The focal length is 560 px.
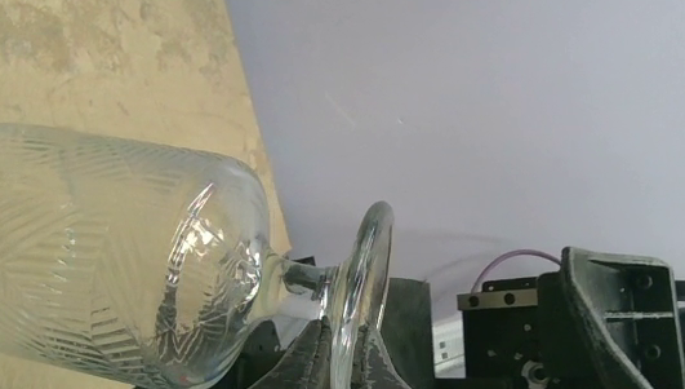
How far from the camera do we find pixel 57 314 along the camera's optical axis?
13.1 centimetres

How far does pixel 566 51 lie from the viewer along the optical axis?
69.4 centimetres

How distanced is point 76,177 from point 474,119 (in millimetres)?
638

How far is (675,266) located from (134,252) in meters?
0.773

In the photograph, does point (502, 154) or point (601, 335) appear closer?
point (601, 335)

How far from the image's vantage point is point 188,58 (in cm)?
57.1

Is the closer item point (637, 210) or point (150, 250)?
point (150, 250)

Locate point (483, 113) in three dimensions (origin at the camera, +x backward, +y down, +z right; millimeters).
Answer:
(-723, -105, 184)

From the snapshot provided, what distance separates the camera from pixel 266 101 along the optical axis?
77.5 centimetres

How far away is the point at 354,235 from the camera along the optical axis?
781 millimetres

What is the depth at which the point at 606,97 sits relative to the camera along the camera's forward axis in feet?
2.279

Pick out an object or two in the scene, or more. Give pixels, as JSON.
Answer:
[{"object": "glass bowl", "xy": [78, 252]}]

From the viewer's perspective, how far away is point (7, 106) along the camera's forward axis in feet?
1.092

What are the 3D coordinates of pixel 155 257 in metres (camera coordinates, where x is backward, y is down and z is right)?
(-0.130, 0.015, -0.043)

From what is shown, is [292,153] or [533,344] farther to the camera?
[292,153]

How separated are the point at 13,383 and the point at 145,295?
21.5 cm

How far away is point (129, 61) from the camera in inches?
18.38

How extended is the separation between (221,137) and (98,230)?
0.481m
